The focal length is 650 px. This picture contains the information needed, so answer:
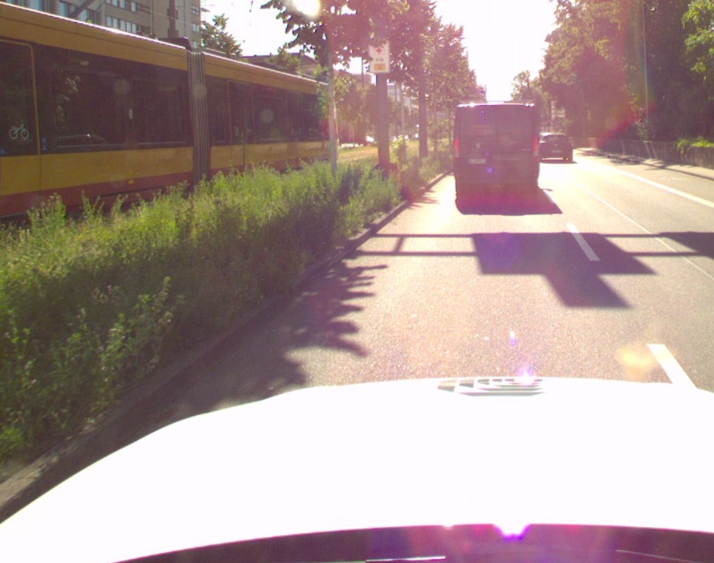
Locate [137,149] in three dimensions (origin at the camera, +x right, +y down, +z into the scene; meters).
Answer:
(-3.88, -2.41, 12.42)

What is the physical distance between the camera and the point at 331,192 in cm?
1096

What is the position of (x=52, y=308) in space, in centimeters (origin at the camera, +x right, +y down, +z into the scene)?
(-191, 12, 480)

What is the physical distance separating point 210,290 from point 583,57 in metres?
45.9

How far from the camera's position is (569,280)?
6.43 metres

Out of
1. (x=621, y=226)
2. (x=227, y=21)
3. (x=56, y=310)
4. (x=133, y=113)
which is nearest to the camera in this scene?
(x=56, y=310)

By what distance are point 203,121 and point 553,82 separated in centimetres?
5229

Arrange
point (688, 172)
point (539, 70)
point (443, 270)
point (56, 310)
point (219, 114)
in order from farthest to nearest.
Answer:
point (539, 70) → point (688, 172) → point (219, 114) → point (443, 270) → point (56, 310)

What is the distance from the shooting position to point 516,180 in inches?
548

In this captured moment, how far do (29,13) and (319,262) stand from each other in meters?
6.14

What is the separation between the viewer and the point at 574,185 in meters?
16.4

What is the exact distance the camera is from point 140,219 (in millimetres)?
10238

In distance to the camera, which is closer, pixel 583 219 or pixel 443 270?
pixel 443 270

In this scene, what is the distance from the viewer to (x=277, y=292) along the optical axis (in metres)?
6.19

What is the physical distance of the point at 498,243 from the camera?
336 inches

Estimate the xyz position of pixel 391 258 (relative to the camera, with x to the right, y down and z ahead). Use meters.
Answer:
(0.45, -0.26, 7.83)

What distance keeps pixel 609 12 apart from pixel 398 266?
3203 cm

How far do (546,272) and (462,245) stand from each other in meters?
1.88

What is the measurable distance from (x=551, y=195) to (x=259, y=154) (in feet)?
26.4

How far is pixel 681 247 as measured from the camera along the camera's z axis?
25.1 feet

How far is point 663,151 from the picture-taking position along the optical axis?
84.4 ft

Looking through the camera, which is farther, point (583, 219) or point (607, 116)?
point (607, 116)

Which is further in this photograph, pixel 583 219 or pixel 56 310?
pixel 583 219
